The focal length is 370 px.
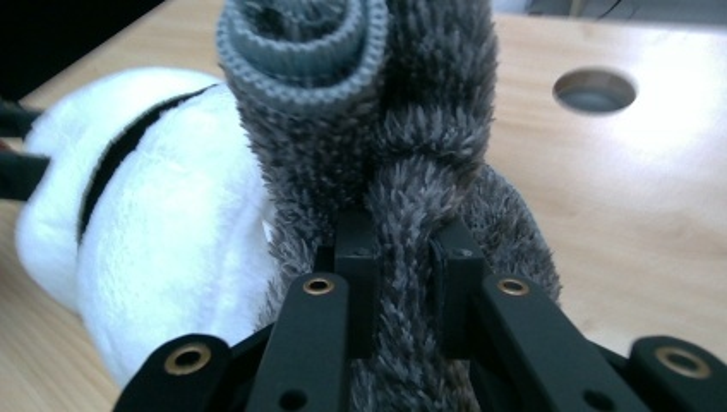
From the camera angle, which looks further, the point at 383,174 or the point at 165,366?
the point at 383,174

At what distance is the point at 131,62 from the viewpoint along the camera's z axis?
1.425ft

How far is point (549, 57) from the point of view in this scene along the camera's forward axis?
28.4 centimetres

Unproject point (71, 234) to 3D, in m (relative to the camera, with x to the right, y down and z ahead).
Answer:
(-0.136, 0.013, 0.173)

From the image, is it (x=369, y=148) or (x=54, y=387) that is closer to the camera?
(x=369, y=148)

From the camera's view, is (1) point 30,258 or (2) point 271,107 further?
(1) point 30,258

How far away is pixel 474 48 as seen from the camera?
8.0 centimetres

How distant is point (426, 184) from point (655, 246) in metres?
0.17

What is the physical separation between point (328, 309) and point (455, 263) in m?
0.03

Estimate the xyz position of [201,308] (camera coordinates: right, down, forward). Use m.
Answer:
(-0.051, 0.032, 0.116)

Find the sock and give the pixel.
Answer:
(410, 110)

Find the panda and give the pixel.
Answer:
[146,213]

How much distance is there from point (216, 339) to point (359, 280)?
0.093 ft

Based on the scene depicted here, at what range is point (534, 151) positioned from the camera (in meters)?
0.23

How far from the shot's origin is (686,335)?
15.9 cm

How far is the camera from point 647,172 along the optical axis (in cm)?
20.8

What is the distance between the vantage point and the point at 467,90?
0.08 meters

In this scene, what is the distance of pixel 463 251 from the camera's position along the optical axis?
0.248 feet
